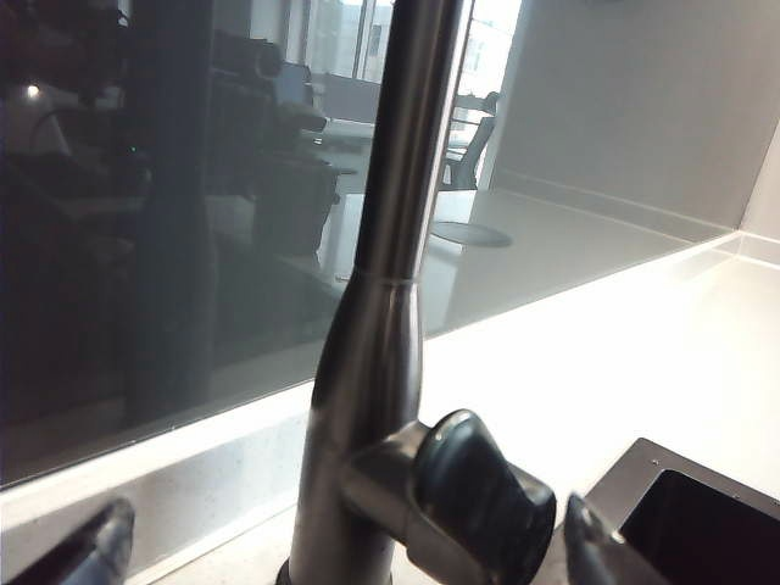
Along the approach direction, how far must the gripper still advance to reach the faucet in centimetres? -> about 6.8 cm
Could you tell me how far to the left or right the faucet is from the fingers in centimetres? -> right 0.4 cm
